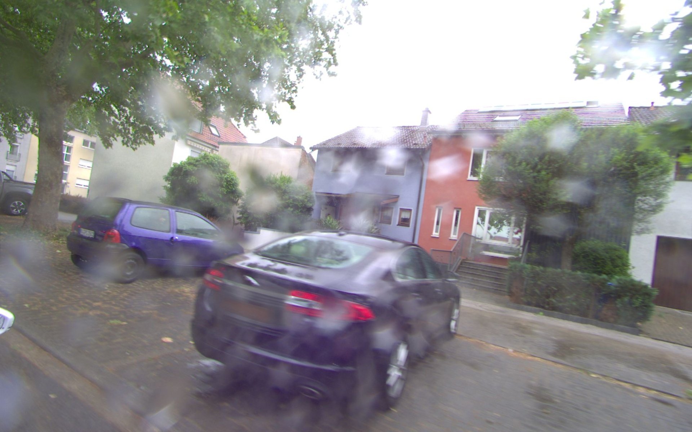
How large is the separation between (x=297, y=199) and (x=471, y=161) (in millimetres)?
9237

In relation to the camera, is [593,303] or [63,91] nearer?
[593,303]

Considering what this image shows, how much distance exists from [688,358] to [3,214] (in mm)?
23709

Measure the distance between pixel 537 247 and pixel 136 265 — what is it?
38.4 ft

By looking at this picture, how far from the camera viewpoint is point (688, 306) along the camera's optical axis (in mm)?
10863

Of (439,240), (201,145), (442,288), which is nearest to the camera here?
(442,288)

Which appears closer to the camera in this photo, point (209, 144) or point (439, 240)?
point (439, 240)

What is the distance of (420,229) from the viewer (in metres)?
17.7

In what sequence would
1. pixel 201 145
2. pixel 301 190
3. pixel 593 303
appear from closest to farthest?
1. pixel 593 303
2. pixel 301 190
3. pixel 201 145

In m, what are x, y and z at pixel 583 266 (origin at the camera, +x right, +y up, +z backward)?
(7.09, -1.19, -10.70)

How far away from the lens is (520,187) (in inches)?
391

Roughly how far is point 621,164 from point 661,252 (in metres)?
4.77

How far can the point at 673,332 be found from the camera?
28.6ft

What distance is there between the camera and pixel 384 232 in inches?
734

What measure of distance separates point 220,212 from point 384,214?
38.5 feet

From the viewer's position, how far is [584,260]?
10.7 meters

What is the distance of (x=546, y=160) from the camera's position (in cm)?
973

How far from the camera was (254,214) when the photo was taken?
65.6 ft

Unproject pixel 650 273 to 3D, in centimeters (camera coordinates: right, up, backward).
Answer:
(951, -144, -1115)

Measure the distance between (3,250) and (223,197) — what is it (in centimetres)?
1337

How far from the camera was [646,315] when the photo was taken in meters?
8.09

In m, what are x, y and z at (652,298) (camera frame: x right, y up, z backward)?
(6.89, -1.58, -8.05)

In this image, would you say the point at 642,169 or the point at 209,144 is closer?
the point at 642,169
